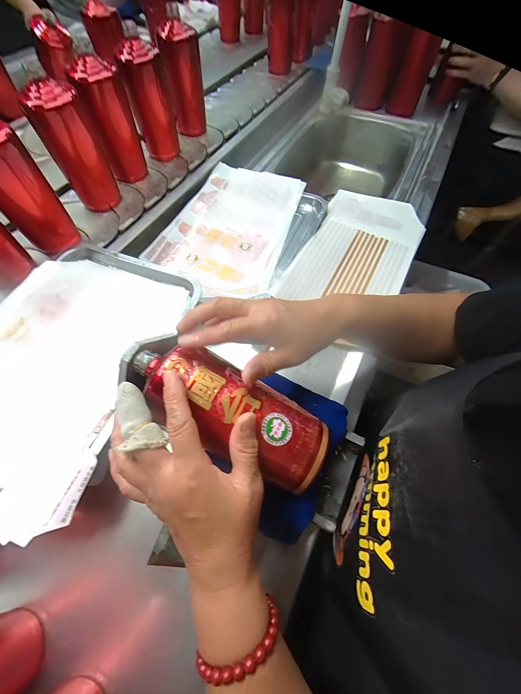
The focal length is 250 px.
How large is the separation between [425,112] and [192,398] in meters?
1.059

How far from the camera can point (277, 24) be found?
33.14 inches

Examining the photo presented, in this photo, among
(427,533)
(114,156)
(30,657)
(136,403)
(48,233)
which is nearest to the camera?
(427,533)

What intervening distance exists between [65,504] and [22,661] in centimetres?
14.3

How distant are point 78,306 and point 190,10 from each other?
1890 mm

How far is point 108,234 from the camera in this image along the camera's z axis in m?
0.483

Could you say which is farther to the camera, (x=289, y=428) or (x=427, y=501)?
(x=289, y=428)

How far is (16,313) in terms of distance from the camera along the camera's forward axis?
0.365 metres

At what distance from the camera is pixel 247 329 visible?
21.9 cm

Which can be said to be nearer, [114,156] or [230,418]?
[230,418]

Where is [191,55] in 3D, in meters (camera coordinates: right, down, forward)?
(-0.150, -0.634, 0.554)

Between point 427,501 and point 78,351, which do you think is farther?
point 78,351

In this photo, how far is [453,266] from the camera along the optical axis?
1300 millimetres

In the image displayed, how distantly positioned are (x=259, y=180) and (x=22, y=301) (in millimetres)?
492

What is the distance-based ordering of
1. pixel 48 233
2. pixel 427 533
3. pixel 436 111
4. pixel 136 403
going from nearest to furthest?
pixel 427 533, pixel 136 403, pixel 48 233, pixel 436 111

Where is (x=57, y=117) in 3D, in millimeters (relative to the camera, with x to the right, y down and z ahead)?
(-317, -359, 398)

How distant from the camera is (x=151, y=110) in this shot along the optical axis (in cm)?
54.2

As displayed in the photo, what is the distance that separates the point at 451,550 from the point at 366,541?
0.273ft

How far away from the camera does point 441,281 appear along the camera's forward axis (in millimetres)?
979

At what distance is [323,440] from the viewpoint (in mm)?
246

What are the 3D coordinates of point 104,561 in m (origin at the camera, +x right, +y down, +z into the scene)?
(-0.223, 0.307, 0.364)

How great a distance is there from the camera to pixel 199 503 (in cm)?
18.0

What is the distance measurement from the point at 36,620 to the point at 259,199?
2.321 ft
